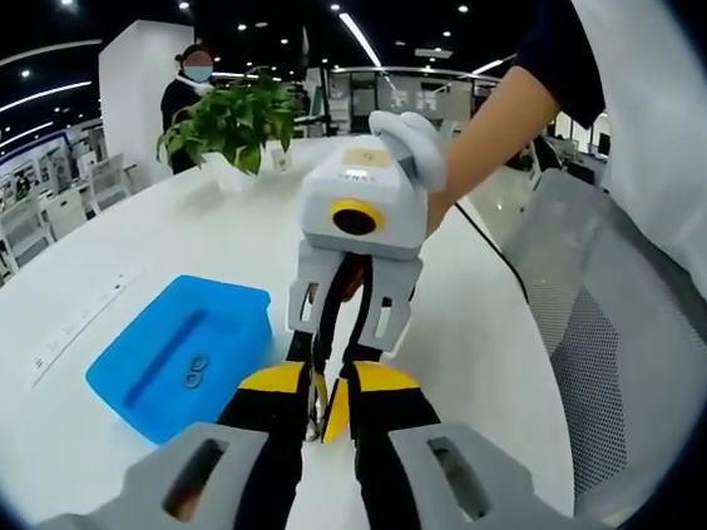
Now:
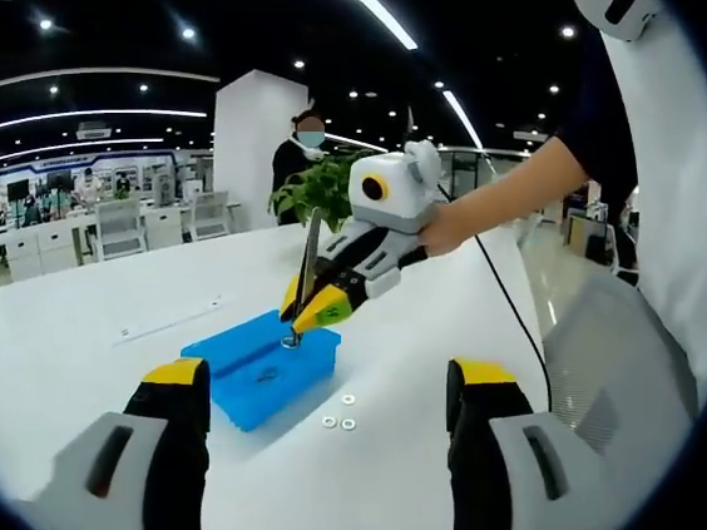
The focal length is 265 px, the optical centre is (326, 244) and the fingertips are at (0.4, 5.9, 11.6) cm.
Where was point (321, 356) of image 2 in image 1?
[251, 322]
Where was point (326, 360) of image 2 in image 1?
[258, 327]
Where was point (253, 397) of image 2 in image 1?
[182, 404]
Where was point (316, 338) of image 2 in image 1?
[239, 301]
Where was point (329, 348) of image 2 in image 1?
[258, 311]
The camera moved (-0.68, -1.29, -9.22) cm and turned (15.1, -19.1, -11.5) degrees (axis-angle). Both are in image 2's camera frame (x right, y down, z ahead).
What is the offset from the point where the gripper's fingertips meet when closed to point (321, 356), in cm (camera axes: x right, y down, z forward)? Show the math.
Match in image 1: (251, 322)
Lens distortion: too large to triangulate
Estimated depth ≈ 29.1 cm
Right of the camera ≈ -0.5 cm
Down from the camera ≈ 13.1 cm
Offset = (right, down, depth) − fingertips = (-0.5, 13.1, 29.1) − (0.4, 5.9, 11.6) = (-0.9, 7.2, 17.5) cm
Between the fingers? no
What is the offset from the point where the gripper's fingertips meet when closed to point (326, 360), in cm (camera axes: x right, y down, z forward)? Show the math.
Match in image 1: (258, 327)
Lens distortion: too large to triangulate
Estimated depth ≈ 30.2 cm
Right of the camera ≈ 0.0 cm
Down from the camera ≈ 14.1 cm
Offset = (right, down, depth) − fingertips = (0.0, 14.1, 30.2) − (0.4, 5.9, 11.6) = (-0.4, 8.2, 18.6) cm
Between the fingers? no
